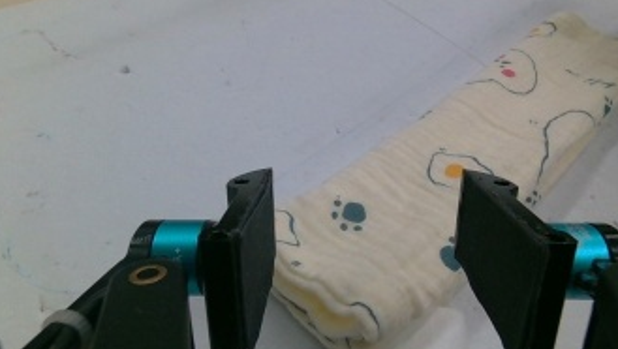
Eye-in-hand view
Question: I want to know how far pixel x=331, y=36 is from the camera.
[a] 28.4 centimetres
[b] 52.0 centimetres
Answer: a

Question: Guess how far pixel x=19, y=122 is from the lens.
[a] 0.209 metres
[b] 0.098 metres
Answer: a

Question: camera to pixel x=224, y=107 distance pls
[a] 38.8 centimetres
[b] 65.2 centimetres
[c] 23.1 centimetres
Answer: c

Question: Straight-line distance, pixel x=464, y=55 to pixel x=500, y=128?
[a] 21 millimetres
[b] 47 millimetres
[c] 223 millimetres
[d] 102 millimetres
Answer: d

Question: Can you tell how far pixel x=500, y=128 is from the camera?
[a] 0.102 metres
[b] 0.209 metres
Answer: b

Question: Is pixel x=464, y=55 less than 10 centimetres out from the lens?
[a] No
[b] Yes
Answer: a

